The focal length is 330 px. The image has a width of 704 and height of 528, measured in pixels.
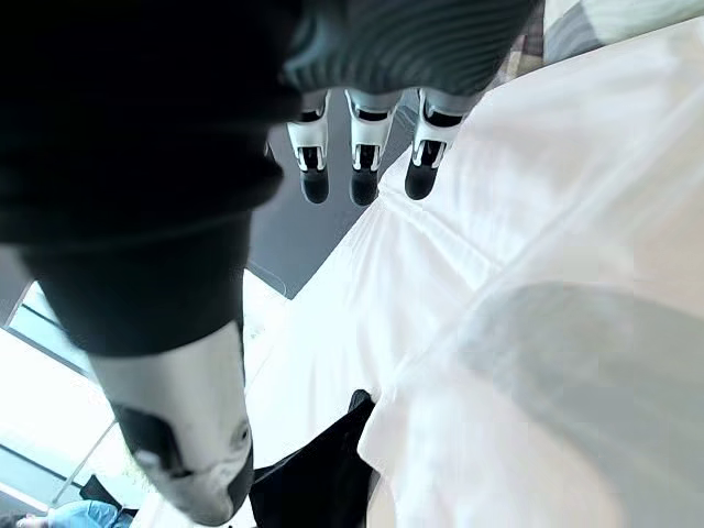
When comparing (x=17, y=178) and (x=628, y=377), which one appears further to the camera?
(x=628, y=377)

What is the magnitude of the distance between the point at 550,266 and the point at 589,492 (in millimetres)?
125

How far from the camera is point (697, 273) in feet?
0.41

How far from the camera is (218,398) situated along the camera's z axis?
67 millimetres

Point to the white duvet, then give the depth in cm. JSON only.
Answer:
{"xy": [527, 330], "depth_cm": 19.9}

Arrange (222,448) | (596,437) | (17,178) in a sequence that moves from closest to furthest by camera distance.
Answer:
(17,178) < (222,448) < (596,437)

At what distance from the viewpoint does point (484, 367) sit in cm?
21.2

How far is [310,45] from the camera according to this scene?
2.31 inches

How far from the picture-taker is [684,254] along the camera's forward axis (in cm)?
13.2

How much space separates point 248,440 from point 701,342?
0.505 ft

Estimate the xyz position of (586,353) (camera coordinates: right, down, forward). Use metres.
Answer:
(0.116, 0.036, 0.157)

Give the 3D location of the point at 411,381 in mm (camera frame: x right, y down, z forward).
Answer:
(55, 83, 263)

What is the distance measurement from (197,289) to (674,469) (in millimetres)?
155

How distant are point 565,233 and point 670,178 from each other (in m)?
0.06

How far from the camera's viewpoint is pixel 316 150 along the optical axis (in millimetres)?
156

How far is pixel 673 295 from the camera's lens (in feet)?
0.42

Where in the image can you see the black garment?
(319, 480)

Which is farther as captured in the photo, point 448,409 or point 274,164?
point 448,409

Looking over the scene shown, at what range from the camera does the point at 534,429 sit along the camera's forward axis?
0.526ft
